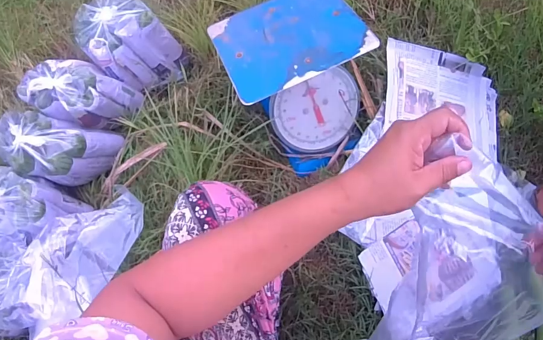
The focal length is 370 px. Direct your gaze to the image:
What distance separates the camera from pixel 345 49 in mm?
690

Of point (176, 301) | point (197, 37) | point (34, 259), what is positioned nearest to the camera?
point (176, 301)

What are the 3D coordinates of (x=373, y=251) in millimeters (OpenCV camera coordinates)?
(220, 171, 751)

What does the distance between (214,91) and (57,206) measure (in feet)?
1.552

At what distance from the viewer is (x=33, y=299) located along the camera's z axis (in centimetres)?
59.5

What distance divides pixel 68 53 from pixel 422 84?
1099mm

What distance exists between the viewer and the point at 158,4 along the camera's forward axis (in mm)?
1134

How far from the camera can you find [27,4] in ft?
3.851

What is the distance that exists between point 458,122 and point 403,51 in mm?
585

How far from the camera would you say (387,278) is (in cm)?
71.9

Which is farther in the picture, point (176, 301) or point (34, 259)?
point (34, 259)

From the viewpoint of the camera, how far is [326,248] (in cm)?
78.4

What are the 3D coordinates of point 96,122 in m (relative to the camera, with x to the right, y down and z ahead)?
(-0.473, -0.128, 0.923)

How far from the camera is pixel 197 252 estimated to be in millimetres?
320

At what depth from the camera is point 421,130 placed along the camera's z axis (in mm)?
293

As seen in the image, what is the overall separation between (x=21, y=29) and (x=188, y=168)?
3.178 feet

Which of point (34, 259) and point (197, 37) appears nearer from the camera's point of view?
point (34, 259)

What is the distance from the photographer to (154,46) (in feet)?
2.989

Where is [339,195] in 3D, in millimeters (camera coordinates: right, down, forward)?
(59, 22, 313)

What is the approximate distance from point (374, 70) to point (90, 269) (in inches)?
30.62

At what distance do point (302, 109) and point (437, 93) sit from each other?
336 mm

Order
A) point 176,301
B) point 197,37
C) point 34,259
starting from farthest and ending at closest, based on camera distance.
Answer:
point 197,37
point 34,259
point 176,301
